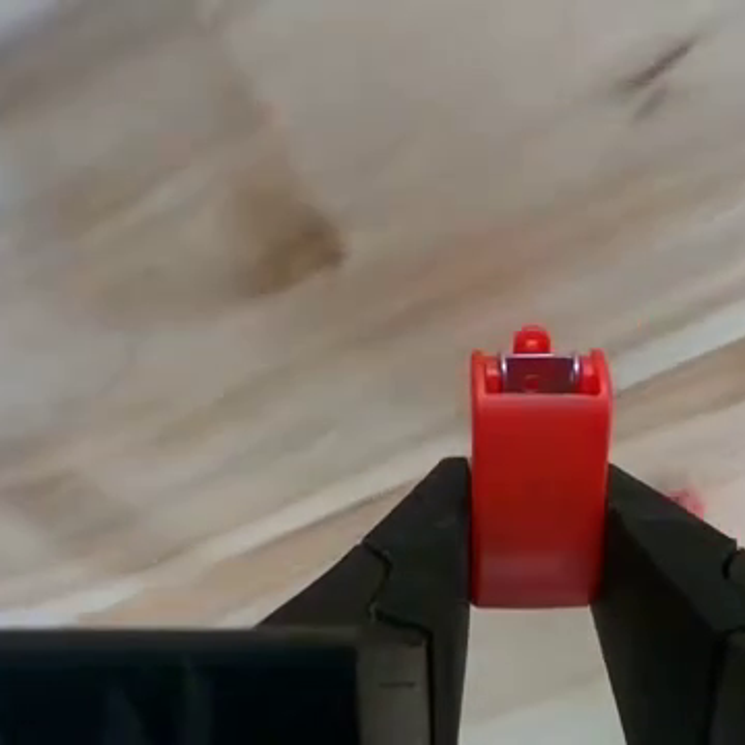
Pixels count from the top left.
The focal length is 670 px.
- depth to the small red stapler at x=539, y=414: 8cm
- object length the small red stapler at x=539, y=414: 4cm
